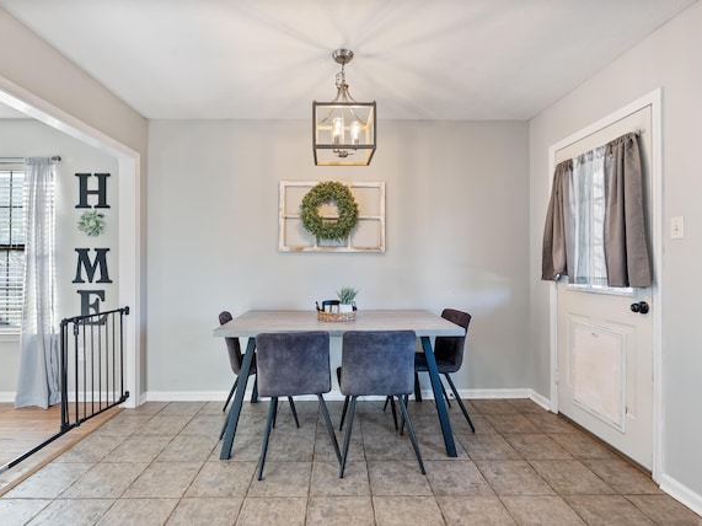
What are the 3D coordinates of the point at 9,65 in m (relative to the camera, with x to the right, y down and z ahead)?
(-1.92, -1.11, 1.99)

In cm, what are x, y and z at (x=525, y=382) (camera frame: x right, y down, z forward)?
(168, 116, 364)

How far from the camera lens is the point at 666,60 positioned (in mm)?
2184

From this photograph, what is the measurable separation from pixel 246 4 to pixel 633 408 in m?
3.36

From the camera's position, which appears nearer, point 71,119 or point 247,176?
point 71,119

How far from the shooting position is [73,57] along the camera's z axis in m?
2.43

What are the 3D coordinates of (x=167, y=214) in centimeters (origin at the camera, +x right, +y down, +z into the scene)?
(-177, -47, 348)

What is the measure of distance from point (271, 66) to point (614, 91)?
2.38 meters

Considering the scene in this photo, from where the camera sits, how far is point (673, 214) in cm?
214

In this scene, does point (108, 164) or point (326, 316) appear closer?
point (326, 316)

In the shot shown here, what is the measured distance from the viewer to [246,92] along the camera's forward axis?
298cm

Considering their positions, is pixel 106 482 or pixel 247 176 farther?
pixel 247 176

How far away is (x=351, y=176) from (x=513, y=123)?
167cm

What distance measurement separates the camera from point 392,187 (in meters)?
3.59

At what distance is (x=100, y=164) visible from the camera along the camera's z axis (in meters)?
3.41

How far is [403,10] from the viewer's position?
205 centimetres

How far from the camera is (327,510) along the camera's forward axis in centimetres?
192

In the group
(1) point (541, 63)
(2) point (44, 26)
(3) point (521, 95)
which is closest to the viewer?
(2) point (44, 26)

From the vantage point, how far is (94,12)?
2.01 meters

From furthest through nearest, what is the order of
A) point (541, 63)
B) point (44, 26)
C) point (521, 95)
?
point (521, 95) → point (541, 63) → point (44, 26)

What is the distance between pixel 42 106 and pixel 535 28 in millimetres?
3041

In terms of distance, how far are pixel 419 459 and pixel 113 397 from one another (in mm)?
2833

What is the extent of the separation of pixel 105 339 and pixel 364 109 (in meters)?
3.19
